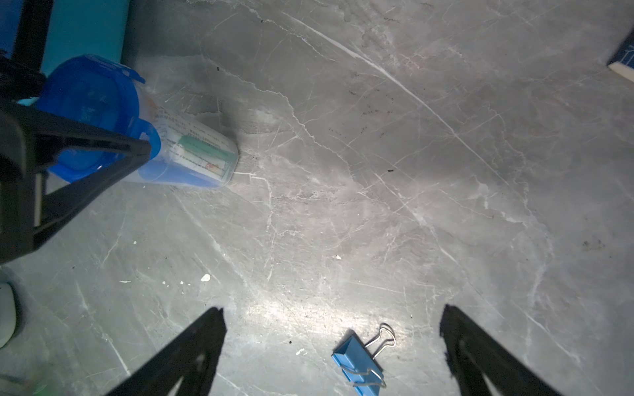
(1) If the blue binder clip at [360, 360] stays put and the blue lid at [102, 113] is nudged sideways toward it, is the blue lid at [102, 113] nudged right or left?
Solution: right
(2) Would a rightward sideways sweep of the gripper, in the camera's view, be the direction that could clip the blue lid at [102, 113]?
Solution: no
(3) Assuming identical actual sizes, which would cover more pixels: the blue binder clip at [360, 360] or the blue lid at [102, 113]?
Solution: the blue lid
(4) A rangefinder aimed at the blue binder clip at [360, 360] accidentally measured the blue lid at [102, 113] instead. Is the resulting reading for the blue binder clip at [360, 360] too low or too high?
Solution: too low
